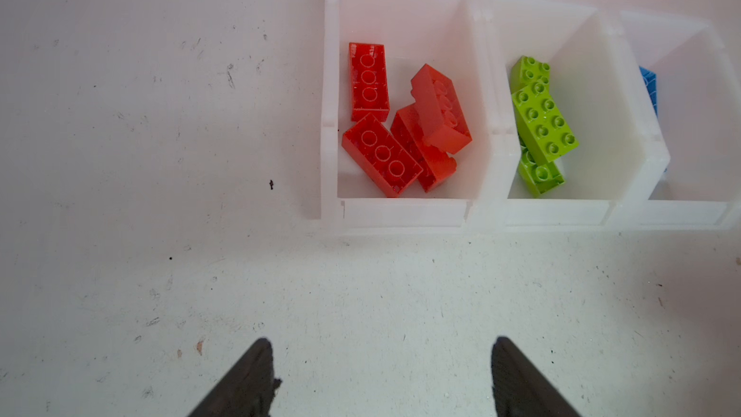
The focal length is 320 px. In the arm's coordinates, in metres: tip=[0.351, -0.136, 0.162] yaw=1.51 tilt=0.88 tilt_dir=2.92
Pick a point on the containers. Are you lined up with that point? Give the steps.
Containers: pixel (398, 213)
Where the gripper would land if lowered vertically: (338, 337)
Gap right in the image: about 0.034 m
Gap up in the image: about 0.075 m
Image right, in the arm's axes = (cos(yaw), sin(yaw)) = (cos(1.51), sin(1.51)) = (0.061, 0.998)
Image up, in the arm's axes = (-sin(yaw), cos(yaw)) = (-0.998, 0.061)
Move = gap right * image right + gap up * image up = 0.034 * (0.061, 0.998) + 0.075 * (-0.998, 0.061) = (-0.073, 0.039) m
Target = tip + move = (0.351, -0.136) + (-0.073, 0.039) = (0.278, -0.097) m
Distance to move = sqrt((-0.073)^2 + 0.039^2) = 0.083 m
Lined up (within 0.02 m)? 0.083 >= 0.02, so no
